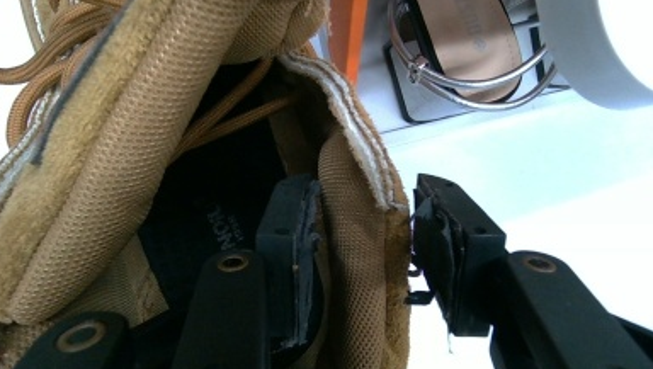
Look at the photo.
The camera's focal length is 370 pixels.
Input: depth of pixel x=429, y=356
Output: ~251 millimetres.
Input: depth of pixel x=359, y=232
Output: ~91 millimetres.
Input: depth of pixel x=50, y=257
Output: ~69 millimetres.
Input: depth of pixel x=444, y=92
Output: ~170 millimetres.
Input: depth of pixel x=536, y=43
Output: ~249 millimetres.
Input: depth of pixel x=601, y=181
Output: ~283 millimetres.
